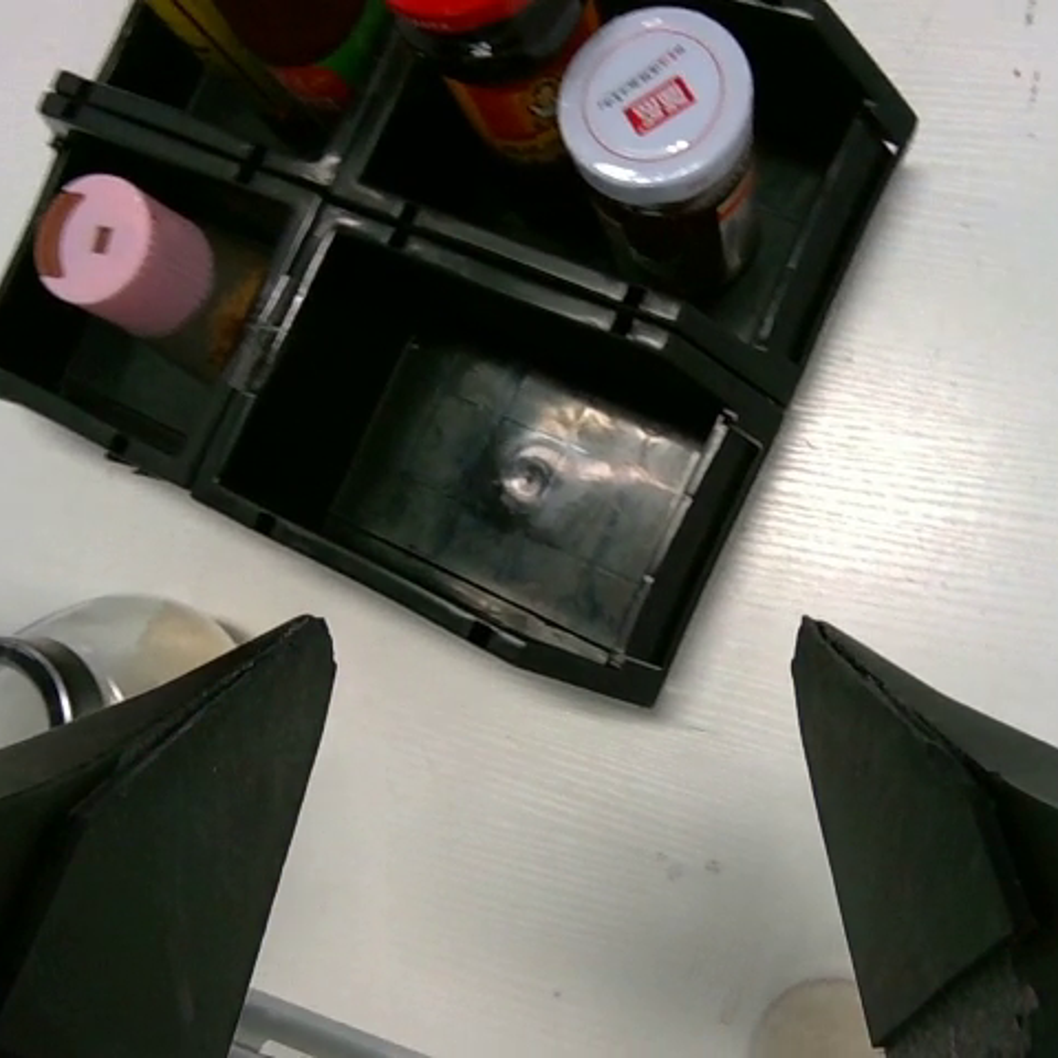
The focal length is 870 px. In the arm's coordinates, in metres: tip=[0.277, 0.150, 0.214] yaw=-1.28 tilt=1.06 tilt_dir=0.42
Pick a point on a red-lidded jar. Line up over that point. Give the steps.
Red-lidded jar: pixel (501, 54)
Going straight down, the gripper lands at: (699, 659)
Error right in the image ≈ -0.045 m
Error up in the image ≈ 0.184 m
Image right, in the arm's axes = (cos(yaw), sin(yaw)) = (cos(-1.28), sin(-1.28)) = (0.287, -0.958)
Image up, in the arm's axes = (-sin(yaw), cos(yaw)) = (0.958, 0.287)
Move = error right · image right + error up · image up = -0.045 · (0.287, -0.958) + 0.184 · (0.958, 0.287) = (0.163, 0.096) m
New position = tip + move = (0.277, 0.150) + (0.163, 0.096) = (0.440, 0.246) m
Length of the move = √(0.163² + 0.096²) = 0.189 m
Already lined up (within 0.02 m)? 0.189 ≥ 0.02, so no
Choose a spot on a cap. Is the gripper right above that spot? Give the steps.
Cap: pixel (657, 89)
Going straight down, the gripper lands at: (699, 659)
Error right in the image ≈ 0.001 m
Error up in the image ≈ 0.175 m
Image right, in the arm's axes = (cos(yaw), sin(yaw)) = (cos(-1.28), sin(-1.28)) = (0.287, -0.958)
Image up, in the arm's axes = (-sin(yaw), cos(yaw)) = (0.958, 0.287)
Move = error right · image right + error up · image up = 0.001 · (0.287, -0.958) + 0.175 · (0.958, 0.287) = (0.168, 0.049) m
New position = tip + move = (0.277, 0.150) + (0.168, 0.049) = (0.445, 0.199) m
Length of the move = √(0.168² + 0.049²) = 0.175 m
Lined up (within 0.02 m)? 0.175 ≥ 0.02, so no
